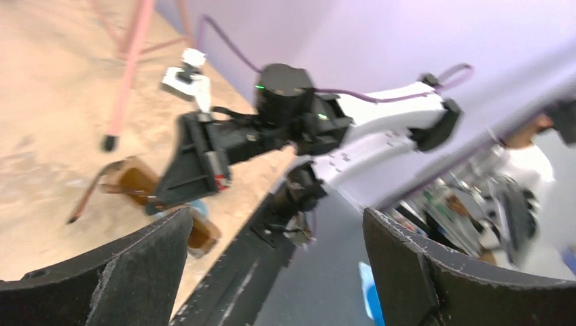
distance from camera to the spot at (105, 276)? approx. 8 centimetres
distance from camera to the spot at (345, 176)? approx. 58 centimetres
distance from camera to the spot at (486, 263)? approx. 8 centimetres
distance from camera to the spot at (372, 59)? approx. 72 centimetres
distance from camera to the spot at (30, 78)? approx. 48 centimetres
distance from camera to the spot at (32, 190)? approx. 39 centimetres
